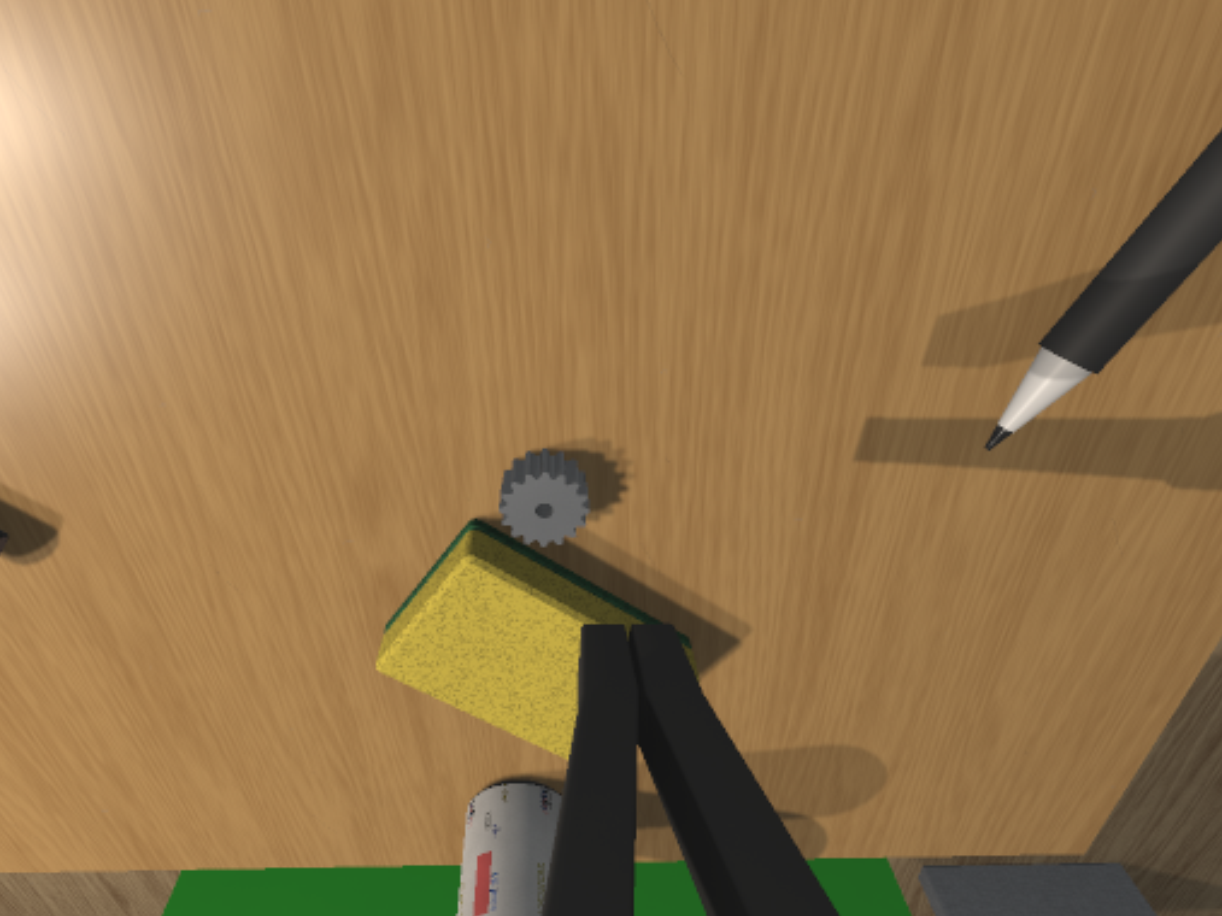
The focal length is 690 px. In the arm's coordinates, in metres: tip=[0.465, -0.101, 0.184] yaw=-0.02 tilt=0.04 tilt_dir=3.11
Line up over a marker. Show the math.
Marker: pixel (1160, 251)
Spot straight below the gripper: (594, 431)
Error right in the image ≈ 0.144 m
Error up in the image ≈ 0.066 m
Image right, in the arm's axes = (cos(yaw), sin(yaw)) = (cos(-0.02), sin(-0.02)) = (1.000, -0.020)
Image up, in the arm's axes = (-sin(yaw), cos(yaw)) = (0.020, 1.000)
Move = error right · image right + error up · image up = 0.144 · (1.000, -0.020) + 0.066 · (0.020, 1.000) = (0.145, 0.063) m
New position = tip + move = (0.465, -0.101) + (0.145, 0.063) = (0.610, -0.038) m
Length of the move = √(0.145² + 0.063²) = 0.158 m
Already lined up (within 0.02 m)? 0.158 ≥ 0.02, so no
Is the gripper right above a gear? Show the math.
Gear: pixel (543, 497)
Spot straight below the gripper: (594, 431)
Error right in the image ≈ -0.017 m
Error up in the image ≈ -0.016 m
Image right, in the arm's axes = (cos(yaw), sin(yaw)) = (cos(-0.02), sin(-0.02)) = (1.000, -0.020)
Image up, in the arm's axes = (-sin(yaw), cos(yaw)) = (0.020, 1.000)
Move = error right · image right + error up · image up = -0.017 · (1.000, -0.020) + (-0.016) · (0.020, 1.000) = (-0.017, -0.016) m
New position = tip + move = (0.465, -0.101) + (-0.017, -0.016) = (0.448, -0.117) m
Length of the move = √((-0.017)² + (-0.016)²) = 0.023 m
Lined up (within 0.02 m)? 0.023 ≥ 0.02, so no
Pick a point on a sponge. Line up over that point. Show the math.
Sponge: pixel (502, 635)
Spot straight below the gripper: (594, 431)
Error right in the image ≈ -0.031 m
Error up in the image ≈ -0.072 m
Image right, in the arm's axes = (cos(yaw), sin(yaw)) = (cos(-0.02), sin(-0.02)) = (1.000, -0.020)
Image up, in the arm's axes = (-sin(yaw), cos(yaw)) = (0.020, 1.000)
Move = error right · image right + error up · image up = -0.031 · (1.000, -0.020) + (-0.072) · (0.020, 1.000) = (-0.032, -0.071) m
New position = tip + move = (0.465, -0.101) + (-0.032, -0.071) = (0.433, -0.172) m
Length of the move = √((-0.032)² + (-0.071)²) = 0.078 m
Already lined up (within 0.02 m)? 0.078 ≥ 0.02, so no
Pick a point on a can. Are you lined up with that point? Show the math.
Can: pixel (500, 914)
Spot straight below the gripper: (594, 431)
Error right in the image ≈ -0.029 m
Error up in the image ≈ -0.190 m
Image right, in the arm's axes = (cos(yaw), sin(yaw)) = (cos(-0.02), sin(-0.02)) = (1.000, -0.020)
Image up, in the arm's axes = (-sin(yaw), cos(yaw)) = (0.020, 1.000)
Move = error right · image right + error up · image up = -0.029 · (1.000, -0.020) + (-0.190) · (0.020, 1.000) = (-0.033, -0.189) m
New position = tip + move = (0.465, -0.101) + (-0.033, -0.189) = (0.432, -0.290) m
Length of the move = √((-0.033)² + (-0.189)²) = 0.192 m
Lined up (within 0.02 m)? 0.192 ≥ 0.02, so no
